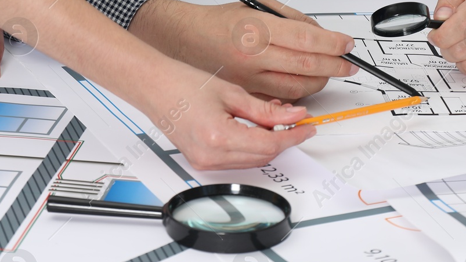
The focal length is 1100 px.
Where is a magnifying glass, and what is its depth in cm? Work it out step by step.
Position in the image: (203, 216)
Edge pixels: (47, 205), (288, 222)
Size in pixels = sqrt((288 - 47)^2 + (222 - 205)^2) = 242 px
Physical size ≈ 16.8 cm
Distance = focal length * physical size / size in pixels = 1100 * 16.8 / 242 = 76.4 cm
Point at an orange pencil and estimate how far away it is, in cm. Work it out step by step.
Position in the image: (356, 112)
Edge pixels: (274, 128), (426, 98)
Size in pixels = sqrt((426 - 274)^2 + (128 - 98)^2) = 155 px
Physical size ≈ 12.3 cm
Distance = focal length * physical size / size in pixels = 1100 * 12.3 / 155 = 87.3 cm
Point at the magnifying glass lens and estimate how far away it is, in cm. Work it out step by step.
Position in the image: (228, 214)
Edge pixels: (172, 213), (286, 214)
Size in pixels = sqrt((286 - 172)^2 + (214 - 213)^2) = 114 px
Physical size ≈ 7.9 cm
Distance = focal length * physical size / size in pixels = 1100 * 7.9 / 114 = 76.2 cm
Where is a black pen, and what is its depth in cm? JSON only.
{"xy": [346, 57], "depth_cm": 93.5}
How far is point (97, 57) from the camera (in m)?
0.835
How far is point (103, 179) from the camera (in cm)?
82.7
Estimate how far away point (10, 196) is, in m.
0.809
